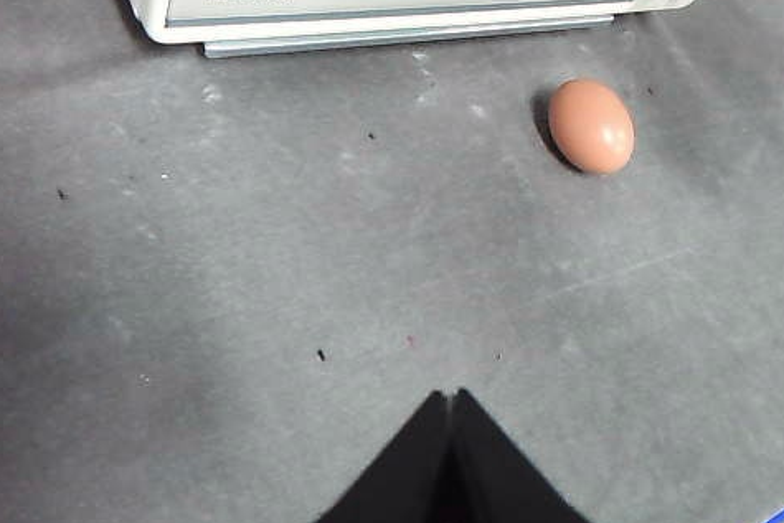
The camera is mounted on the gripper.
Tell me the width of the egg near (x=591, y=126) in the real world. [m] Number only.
0.048
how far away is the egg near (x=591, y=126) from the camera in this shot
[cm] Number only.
42.5
